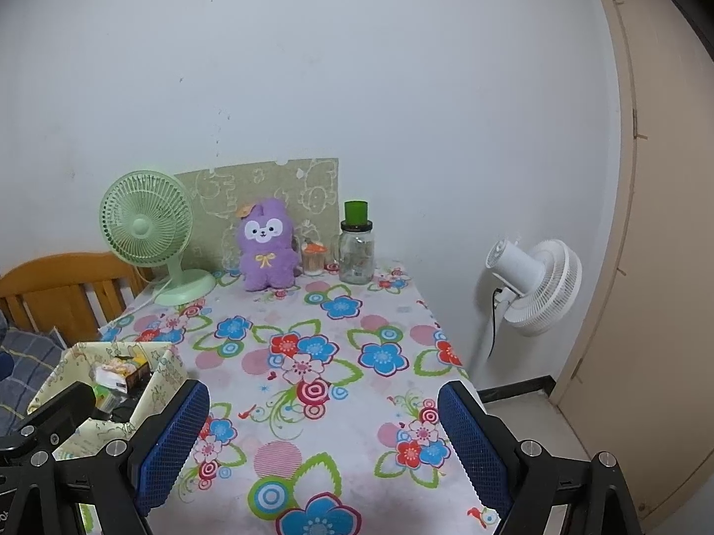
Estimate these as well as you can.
Pushed sideways the short way to the frame's border, which border does the green desk fan @ <146, 209> hit, left or right?
=> left
Would pulling the purple plush rabbit toward the white floor fan @ <541, 281> mean dragging it to the right in the image?
=> yes
Is it wrong to say the purple plush rabbit isn't to the left of the white floor fan @ <541, 281>?
=> yes
If the image were mistakenly rotated a full 360 degrees, which side of centre would the green desk fan @ <146, 209> land on, right or left?
=> left
